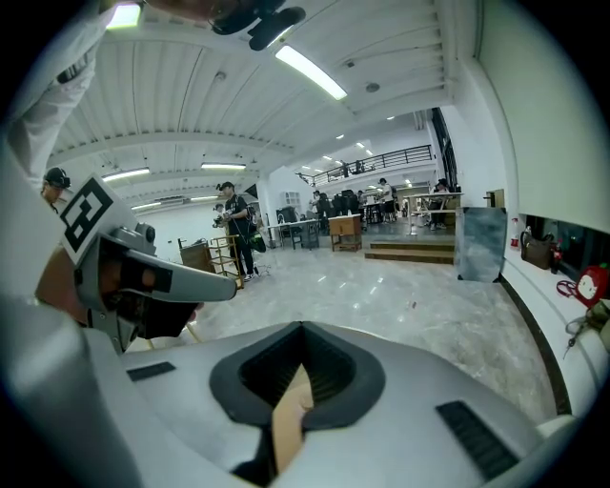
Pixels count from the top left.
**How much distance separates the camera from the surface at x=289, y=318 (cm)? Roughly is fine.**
About 120 cm

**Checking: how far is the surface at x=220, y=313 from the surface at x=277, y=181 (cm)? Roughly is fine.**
About 445 cm

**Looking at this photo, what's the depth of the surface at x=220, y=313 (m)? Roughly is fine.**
About 1.37 m

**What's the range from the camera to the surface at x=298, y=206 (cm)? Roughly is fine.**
About 509 cm

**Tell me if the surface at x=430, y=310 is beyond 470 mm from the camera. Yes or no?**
Yes

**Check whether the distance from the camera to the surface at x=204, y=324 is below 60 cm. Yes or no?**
No

